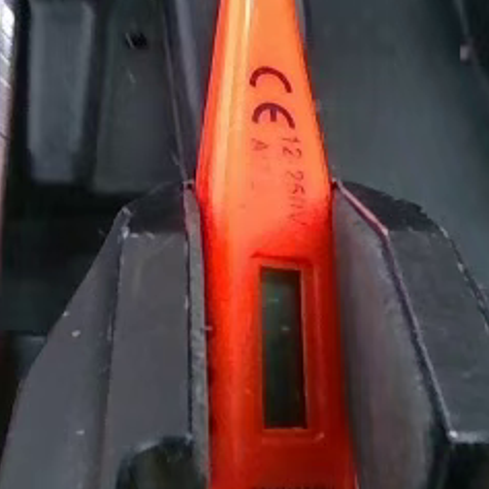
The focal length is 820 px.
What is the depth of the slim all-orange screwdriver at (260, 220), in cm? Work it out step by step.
Actual span ≈ 1.5 cm
Endpoints: (201, 222), (331, 219)
Span in the image = √((331 - 201)² + (222 - 219)²) = 130 px
Distance = focal length × actual span / span in the image = 820 × 1.5 / 130 = 9.5 cm
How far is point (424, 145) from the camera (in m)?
0.13
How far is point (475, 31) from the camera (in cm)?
13.4
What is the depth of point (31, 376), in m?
0.07
